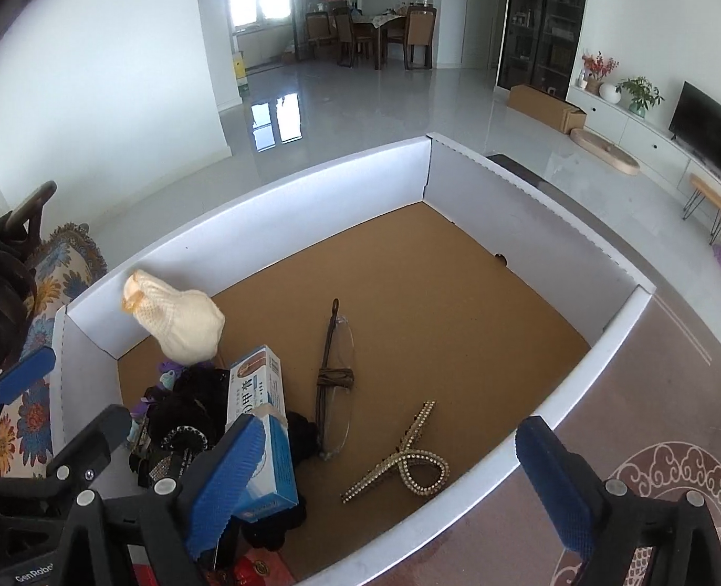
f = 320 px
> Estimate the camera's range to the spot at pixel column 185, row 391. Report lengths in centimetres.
21.5 cm.
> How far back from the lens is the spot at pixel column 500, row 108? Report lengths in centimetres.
230.7 cm.
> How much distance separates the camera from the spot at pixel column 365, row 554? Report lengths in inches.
3.8 in.
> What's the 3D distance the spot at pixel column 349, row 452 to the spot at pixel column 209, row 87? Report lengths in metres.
1.953 m.
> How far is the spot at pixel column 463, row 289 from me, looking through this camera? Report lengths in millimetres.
310 mm.
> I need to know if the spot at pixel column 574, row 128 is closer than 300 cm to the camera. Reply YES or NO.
YES.
